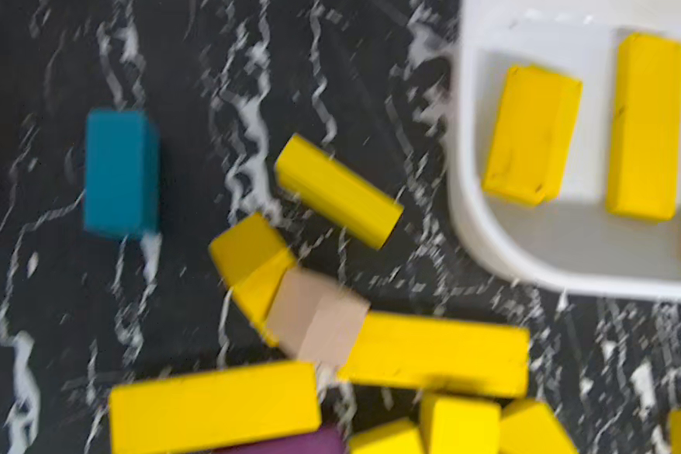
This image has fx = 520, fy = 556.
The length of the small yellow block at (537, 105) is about 0.063m.
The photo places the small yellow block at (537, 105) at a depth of 0.247m.
